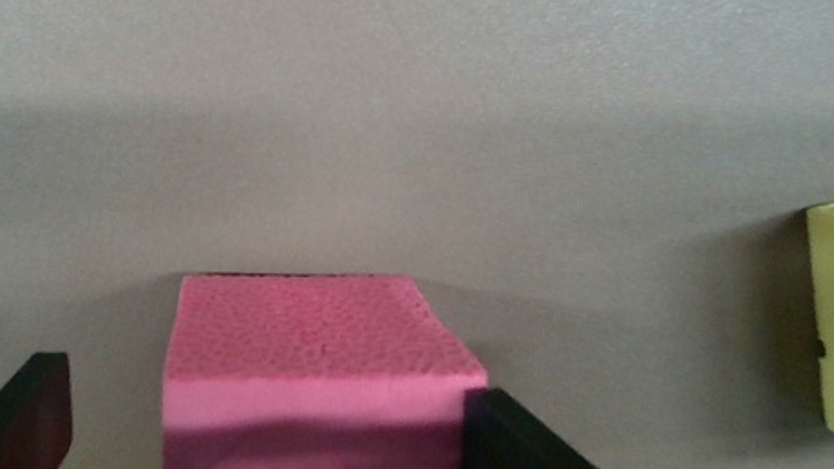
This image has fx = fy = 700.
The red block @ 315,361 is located 3.9 cm from the end effector's fingertips.
